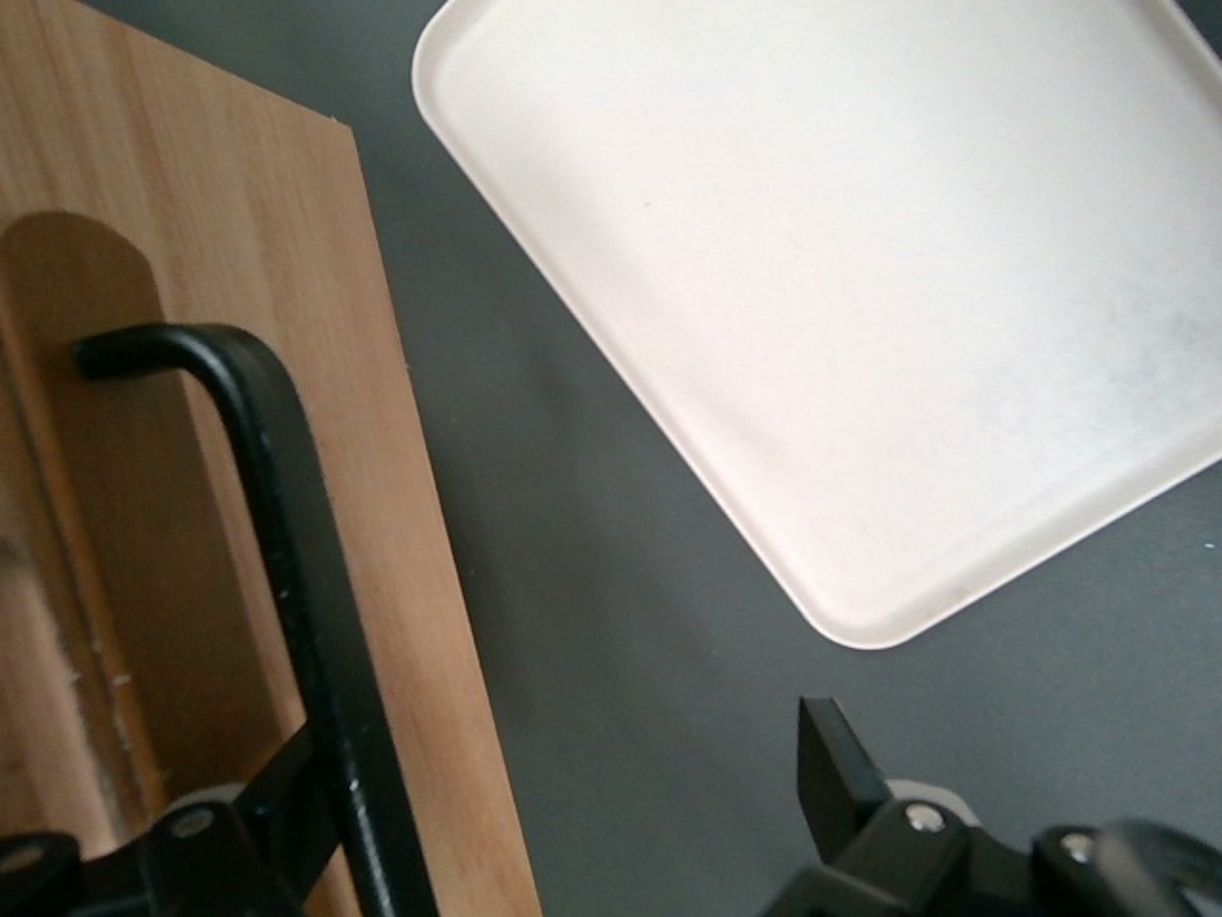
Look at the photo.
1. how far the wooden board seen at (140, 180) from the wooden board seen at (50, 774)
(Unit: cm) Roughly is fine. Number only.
11
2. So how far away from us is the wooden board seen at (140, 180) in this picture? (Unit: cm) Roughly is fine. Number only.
15
